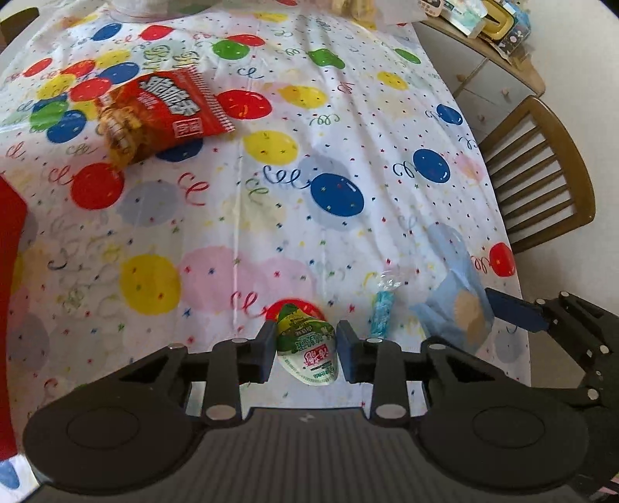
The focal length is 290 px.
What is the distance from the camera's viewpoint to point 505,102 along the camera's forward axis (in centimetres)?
65.3

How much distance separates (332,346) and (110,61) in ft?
1.187

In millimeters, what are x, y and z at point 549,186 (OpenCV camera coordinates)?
(749, -219, 635)

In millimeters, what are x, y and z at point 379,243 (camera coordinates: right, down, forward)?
(57, -11, 222)

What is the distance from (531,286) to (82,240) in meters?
1.033

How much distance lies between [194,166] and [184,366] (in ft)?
0.529

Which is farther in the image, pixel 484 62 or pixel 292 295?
pixel 484 62

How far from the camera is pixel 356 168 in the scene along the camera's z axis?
24.0 centimetres

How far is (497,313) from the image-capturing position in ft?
0.548

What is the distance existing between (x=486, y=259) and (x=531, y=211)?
2.313 feet

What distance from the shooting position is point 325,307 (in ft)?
0.637

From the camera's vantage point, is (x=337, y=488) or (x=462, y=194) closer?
(x=337, y=488)

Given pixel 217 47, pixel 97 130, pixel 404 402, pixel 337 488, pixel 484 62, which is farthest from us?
pixel 484 62

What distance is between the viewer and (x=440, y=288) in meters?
0.164

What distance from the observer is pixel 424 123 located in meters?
0.299

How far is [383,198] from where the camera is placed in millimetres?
237

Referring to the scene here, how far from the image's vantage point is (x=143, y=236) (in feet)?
0.570
